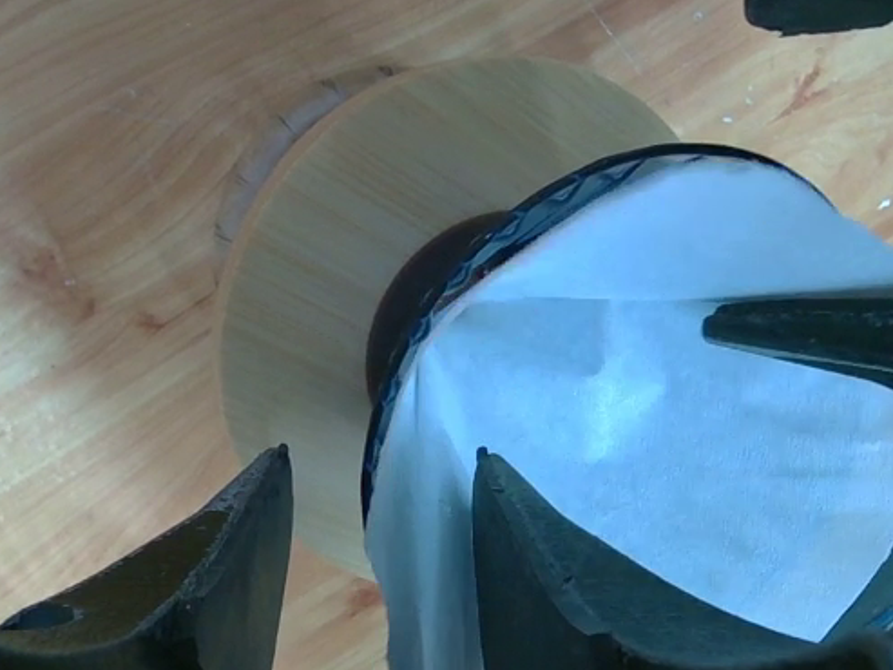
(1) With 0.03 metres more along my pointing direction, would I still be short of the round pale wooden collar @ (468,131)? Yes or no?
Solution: yes
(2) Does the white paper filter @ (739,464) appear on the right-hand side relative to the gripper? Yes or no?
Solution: yes
